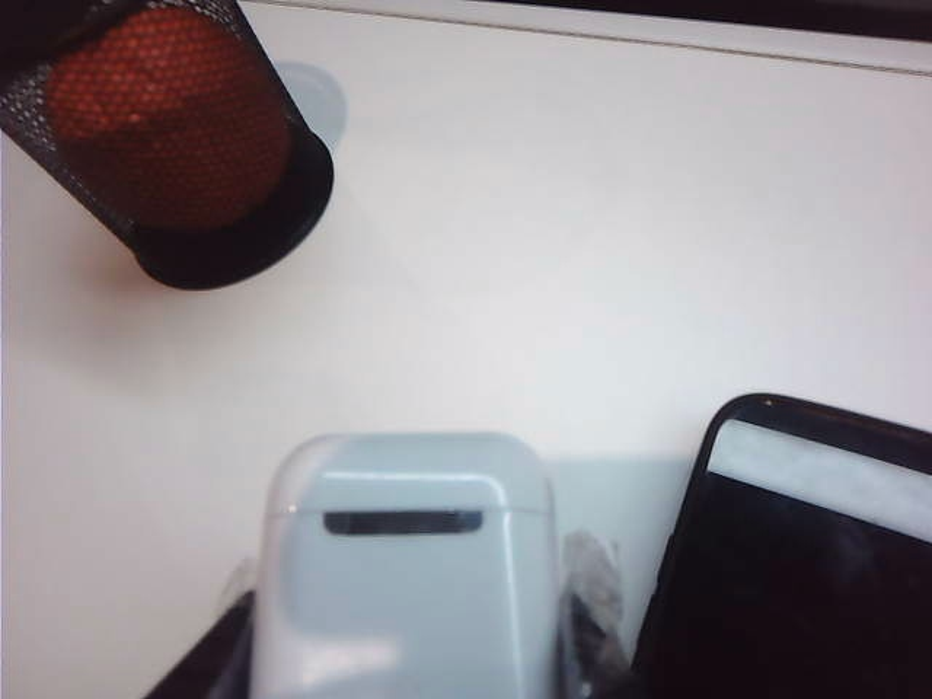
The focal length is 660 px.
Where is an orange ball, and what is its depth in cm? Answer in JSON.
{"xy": [166, 108], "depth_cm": 18.8}
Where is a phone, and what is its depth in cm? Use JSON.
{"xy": [794, 593], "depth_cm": 13.9}
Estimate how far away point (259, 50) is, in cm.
21.5
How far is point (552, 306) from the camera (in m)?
0.20
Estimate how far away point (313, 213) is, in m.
0.24
